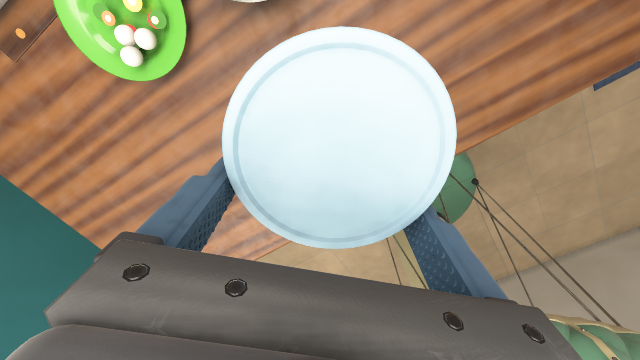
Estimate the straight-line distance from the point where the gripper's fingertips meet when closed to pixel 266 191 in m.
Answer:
0.039

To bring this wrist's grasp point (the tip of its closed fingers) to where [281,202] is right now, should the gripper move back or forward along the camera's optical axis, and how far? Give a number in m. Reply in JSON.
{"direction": "back", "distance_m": 0.024}

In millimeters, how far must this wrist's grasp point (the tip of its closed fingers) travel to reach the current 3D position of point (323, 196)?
26

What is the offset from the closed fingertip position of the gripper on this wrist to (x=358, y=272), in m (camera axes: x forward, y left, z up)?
(1.611, -0.260, -0.626)

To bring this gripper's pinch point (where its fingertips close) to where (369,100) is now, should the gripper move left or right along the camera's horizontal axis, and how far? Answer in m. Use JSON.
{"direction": "right", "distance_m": 0.018}

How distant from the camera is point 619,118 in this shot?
1270mm

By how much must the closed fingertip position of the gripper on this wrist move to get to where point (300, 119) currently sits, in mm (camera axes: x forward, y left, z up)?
(-43, 11, 31)

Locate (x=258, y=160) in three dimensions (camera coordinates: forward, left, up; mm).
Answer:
(118, 28, 9)

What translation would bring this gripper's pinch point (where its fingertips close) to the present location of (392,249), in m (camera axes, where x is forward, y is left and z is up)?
(1.514, -0.465, -0.443)

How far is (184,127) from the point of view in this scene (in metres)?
0.553

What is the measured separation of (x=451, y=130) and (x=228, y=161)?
98 millimetres

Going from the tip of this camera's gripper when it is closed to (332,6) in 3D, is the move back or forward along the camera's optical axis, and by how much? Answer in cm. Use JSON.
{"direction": "forward", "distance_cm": 29.9}

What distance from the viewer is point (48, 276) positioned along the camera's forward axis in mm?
1298

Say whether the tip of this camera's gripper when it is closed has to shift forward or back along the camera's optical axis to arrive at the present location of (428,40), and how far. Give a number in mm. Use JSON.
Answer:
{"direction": "forward", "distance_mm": 321}

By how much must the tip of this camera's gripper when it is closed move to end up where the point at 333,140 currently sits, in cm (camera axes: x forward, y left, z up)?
(-3.9, -0.3, 2.2)

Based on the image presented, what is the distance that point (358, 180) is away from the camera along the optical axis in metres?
0.123

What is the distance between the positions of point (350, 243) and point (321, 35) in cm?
9.8

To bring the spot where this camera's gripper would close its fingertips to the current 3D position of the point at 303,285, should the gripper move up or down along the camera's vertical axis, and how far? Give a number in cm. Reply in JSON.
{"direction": "down", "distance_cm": 2.0}

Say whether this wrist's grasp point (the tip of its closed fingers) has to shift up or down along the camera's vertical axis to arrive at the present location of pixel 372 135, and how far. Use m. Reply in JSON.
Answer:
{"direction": "up", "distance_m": 0.024}

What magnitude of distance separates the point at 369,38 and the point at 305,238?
9.6cm
